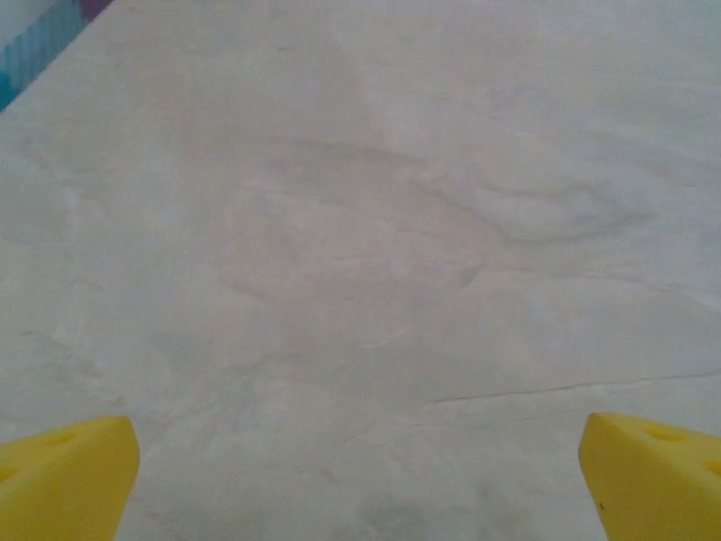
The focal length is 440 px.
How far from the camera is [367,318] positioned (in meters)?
0.162

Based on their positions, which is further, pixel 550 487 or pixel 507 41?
pixel 507 41

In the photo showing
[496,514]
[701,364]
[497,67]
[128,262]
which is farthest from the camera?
[497,67]

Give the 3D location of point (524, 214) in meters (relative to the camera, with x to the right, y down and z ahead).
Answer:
(0.071, -0.024, 0.184)

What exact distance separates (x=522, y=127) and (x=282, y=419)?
0.555 feet

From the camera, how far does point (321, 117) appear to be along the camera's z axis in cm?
21.4

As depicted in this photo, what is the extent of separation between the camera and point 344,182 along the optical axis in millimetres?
195

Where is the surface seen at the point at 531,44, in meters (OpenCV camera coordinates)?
(0.097, -0.124, 0.239)

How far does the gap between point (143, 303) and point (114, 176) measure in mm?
71

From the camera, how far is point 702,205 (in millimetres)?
183

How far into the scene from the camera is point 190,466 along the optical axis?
135 millimetres

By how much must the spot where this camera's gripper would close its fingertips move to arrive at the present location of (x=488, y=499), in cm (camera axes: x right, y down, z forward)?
(3.9, 3.3, 3.8)

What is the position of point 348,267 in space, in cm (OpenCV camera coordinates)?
(-0.2, -0.2, 17.4)

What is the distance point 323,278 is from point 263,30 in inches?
6.74

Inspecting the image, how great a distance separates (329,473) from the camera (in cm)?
13.6

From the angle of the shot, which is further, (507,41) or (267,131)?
(507,41)

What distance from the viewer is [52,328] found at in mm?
160

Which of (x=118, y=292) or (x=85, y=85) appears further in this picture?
(x=85, y=85)

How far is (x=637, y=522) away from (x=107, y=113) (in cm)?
26.1

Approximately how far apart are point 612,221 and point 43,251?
9.20 inches

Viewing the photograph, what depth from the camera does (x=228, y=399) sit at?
0.148m

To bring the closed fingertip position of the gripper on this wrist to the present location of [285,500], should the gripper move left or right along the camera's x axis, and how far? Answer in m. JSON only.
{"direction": "left", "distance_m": 0.021}

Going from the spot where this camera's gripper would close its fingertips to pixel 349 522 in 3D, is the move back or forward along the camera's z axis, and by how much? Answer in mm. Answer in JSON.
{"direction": "forward", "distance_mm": 36}

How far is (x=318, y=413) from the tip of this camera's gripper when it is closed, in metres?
0.055

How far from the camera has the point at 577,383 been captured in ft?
0.484

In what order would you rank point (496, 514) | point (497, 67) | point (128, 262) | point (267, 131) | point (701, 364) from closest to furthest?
point (496, 514) < point (701, 364) < point (128, 262) < point (267, 131) < point (497, 67)

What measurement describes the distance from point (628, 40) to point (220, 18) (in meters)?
0.234
